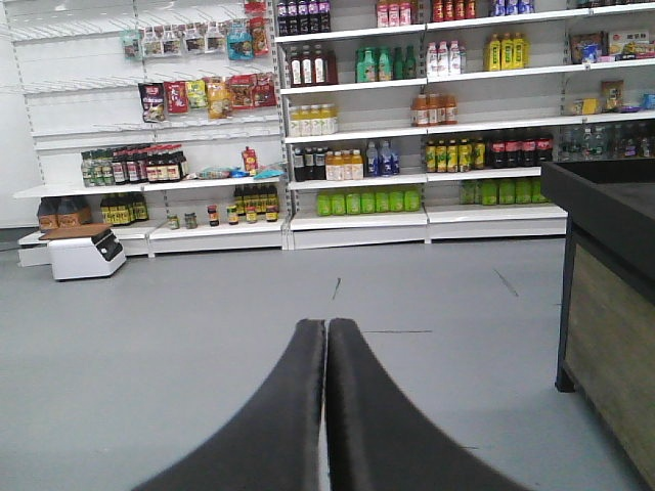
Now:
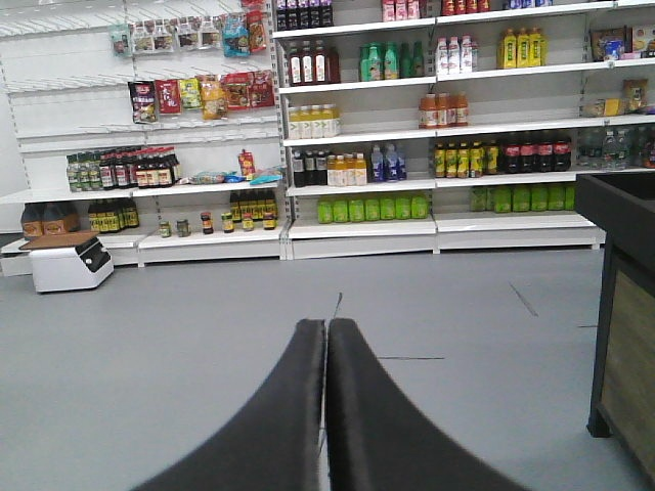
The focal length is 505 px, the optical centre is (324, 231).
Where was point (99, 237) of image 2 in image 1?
[112, 229]
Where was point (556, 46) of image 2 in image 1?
[537, 50]
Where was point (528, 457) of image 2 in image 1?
[502, 408]
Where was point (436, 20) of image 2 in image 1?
[426, 27]
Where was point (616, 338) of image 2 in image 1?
[575, 302]
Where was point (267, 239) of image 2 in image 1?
[270, 231]
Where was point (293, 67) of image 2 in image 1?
[293, 69]
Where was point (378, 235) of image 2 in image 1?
[373, 226]
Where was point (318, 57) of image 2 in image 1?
[317, 60]
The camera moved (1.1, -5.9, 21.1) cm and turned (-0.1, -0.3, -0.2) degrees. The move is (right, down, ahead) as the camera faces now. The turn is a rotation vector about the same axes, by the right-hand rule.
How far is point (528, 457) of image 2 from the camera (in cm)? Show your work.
In image 1: (502, 408)
Lens distortion: small
Corrected for the turn = (502, 408) rotated by (0.1, 0.3, 0.2) degrees = (504, 408)
Disparity in y = 408 - 457 = -49 px
Pixels from centre = 408 - 231 = 177 px
Depth = (focal length · move down - pixels from centre · move ahead) / disparity = (505 · (-5.9) - 177 · 21.1) / (-49) = (-2979.5 - 3734.7) / (-49) = -6714.2 / (-49) = 137.0 cm
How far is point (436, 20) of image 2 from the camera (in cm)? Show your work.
In image 1: (426, 27)
Lens distortion: small
Corrected for the turn = (426, 27) rotated by (0.1, 0.3, 0.2) degrees = (430, 26)
Disparity in x = 430 - 436 = -6 px, too small to triangulate
Depth ≈ 273.5 cm
